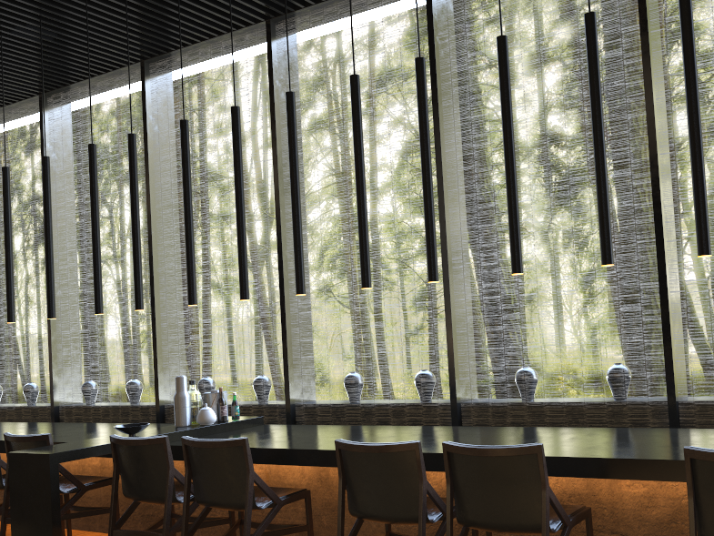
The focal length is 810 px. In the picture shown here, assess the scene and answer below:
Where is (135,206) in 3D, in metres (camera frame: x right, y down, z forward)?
(-1.56, -0.44, 5.81)

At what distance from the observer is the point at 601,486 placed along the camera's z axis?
3833 mm

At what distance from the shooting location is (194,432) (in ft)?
17.6

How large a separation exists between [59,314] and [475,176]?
4708mm

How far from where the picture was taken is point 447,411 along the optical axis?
5.73 metres

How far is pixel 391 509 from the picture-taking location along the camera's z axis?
365 centimetres

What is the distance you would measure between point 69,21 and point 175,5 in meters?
0.90

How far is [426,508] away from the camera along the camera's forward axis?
3.52 meters

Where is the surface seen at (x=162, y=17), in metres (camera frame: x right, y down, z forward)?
(-1.55, -2.00, 6.62)

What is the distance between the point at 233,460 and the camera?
163 inches

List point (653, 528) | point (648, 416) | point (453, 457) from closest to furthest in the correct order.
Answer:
point (453, 457)
point (653, 528)
point (648, 416)

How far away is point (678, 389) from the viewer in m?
4.86

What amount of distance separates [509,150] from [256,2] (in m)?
3.14

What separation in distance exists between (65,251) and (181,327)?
1.58m

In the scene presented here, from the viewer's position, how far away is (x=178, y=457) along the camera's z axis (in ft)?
16.3

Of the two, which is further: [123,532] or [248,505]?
[123,532]

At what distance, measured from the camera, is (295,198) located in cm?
499

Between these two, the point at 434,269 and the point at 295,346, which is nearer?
the point at 434,269

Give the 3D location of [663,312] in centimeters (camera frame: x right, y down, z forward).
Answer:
(188, 27, 486)

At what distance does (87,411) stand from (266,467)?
11.7 feet

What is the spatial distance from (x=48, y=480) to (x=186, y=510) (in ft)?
2.63

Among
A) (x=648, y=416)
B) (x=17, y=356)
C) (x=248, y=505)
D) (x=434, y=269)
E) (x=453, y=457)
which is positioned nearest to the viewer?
(x=453, y=457)

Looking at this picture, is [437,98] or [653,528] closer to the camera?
[653,528]
